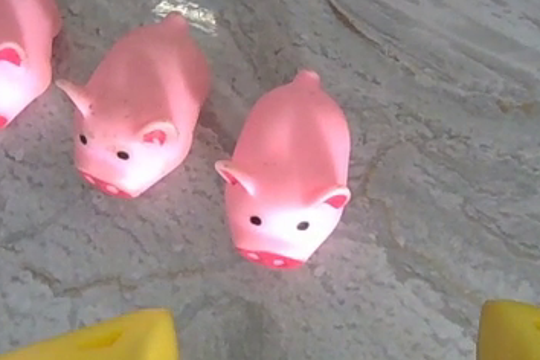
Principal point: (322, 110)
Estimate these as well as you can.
Suppose the fingertips of the gripper sit at the origin. Along the camera axes, x right, y up, z backward, where is the pink toy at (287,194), in millimeters? Answer: (-9, 15, -50)
